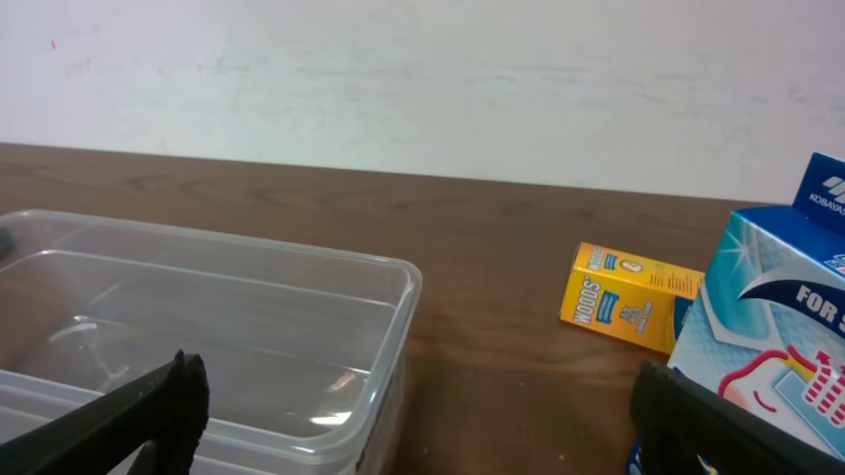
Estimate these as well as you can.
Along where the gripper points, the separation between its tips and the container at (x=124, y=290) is 0.205 m.
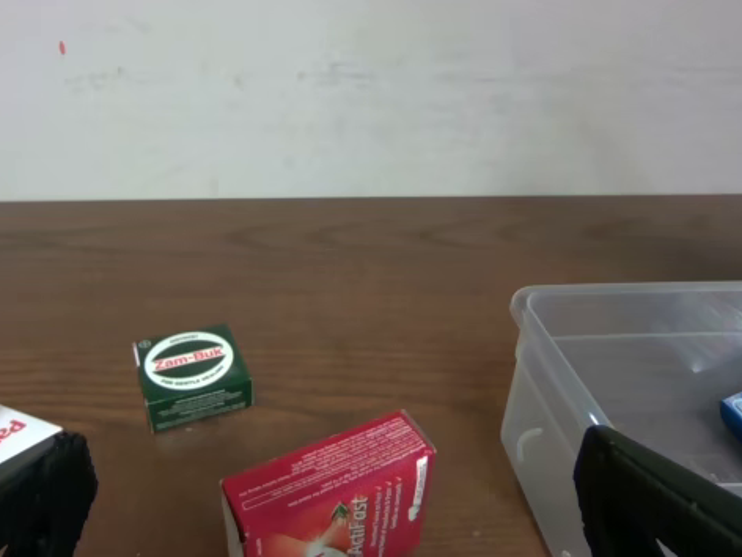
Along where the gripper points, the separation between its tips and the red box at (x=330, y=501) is 0.067 m.
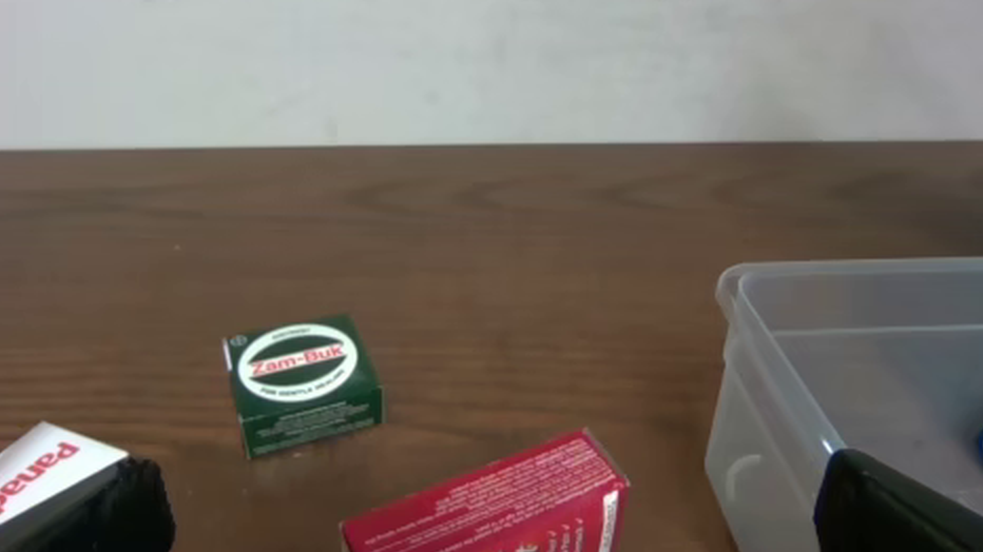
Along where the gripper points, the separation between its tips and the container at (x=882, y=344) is 0.171 m.
